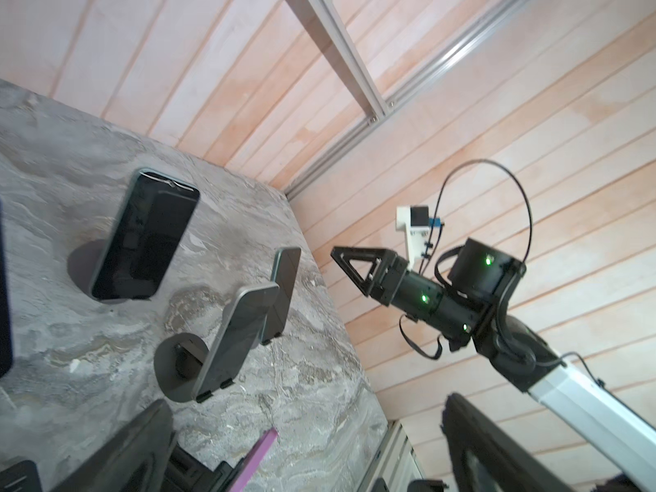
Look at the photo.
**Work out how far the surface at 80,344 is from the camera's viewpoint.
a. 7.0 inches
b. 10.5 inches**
b. 10.5 inches

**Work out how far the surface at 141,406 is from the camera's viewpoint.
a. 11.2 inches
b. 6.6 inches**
a. 11.2 inches

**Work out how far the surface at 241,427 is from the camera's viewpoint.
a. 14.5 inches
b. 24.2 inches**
a. 14.5 inches

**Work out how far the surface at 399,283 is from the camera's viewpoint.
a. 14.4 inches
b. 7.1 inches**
a. 14.4 inches

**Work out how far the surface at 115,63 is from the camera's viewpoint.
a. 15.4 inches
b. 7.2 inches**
a. 15.4 inches

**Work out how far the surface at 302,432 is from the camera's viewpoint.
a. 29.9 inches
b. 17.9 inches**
b. 17.9 inches

